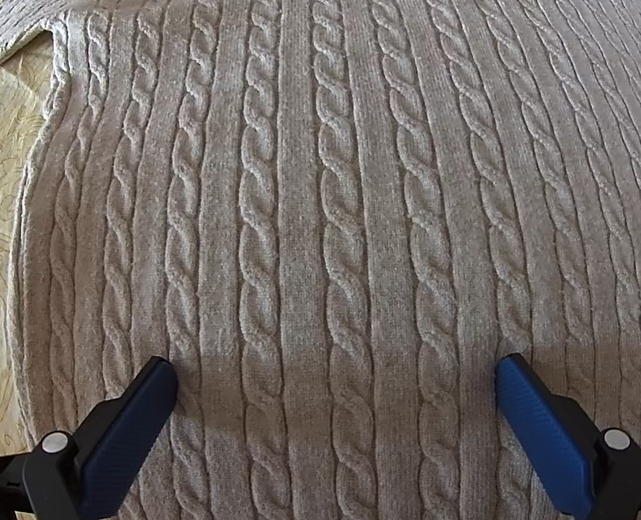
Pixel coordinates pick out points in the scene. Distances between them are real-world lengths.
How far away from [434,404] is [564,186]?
8.6 centimetres

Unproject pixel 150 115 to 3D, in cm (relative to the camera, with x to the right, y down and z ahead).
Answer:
(-6.5, -5.4, 12.8)

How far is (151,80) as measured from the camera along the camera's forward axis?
133 millimetres

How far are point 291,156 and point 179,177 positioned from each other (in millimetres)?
38

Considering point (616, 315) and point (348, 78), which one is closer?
point (616, 315)

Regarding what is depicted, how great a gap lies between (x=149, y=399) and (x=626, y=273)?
15.5 cm

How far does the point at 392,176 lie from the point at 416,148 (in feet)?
0.046

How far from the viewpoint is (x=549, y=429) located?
2.73 inches

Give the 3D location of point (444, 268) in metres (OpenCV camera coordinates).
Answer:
(0.036, 0.003, 0.106)

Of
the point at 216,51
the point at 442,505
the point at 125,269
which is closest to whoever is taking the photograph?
the point at 442,505

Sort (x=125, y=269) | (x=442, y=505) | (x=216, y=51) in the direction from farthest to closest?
1. (x=216, y=51)
2. (x=125, y=269)
3. (x=442, y=505)

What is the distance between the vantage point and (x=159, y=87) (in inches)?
5.18

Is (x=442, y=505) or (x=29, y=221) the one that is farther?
(x=29, y=221)

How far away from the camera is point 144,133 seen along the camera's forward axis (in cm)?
12.4

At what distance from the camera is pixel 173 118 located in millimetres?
125

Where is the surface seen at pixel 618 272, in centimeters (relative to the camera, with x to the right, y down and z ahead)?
(10.3, 0.5, 10.3)

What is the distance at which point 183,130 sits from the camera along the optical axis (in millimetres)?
123

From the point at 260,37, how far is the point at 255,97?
3.4cm

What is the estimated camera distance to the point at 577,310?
101mm

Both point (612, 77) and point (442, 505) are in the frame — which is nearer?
point (442, 505)

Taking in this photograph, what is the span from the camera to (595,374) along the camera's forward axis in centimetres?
9.7

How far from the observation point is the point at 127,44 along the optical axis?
137 mm

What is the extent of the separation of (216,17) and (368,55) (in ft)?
0.232
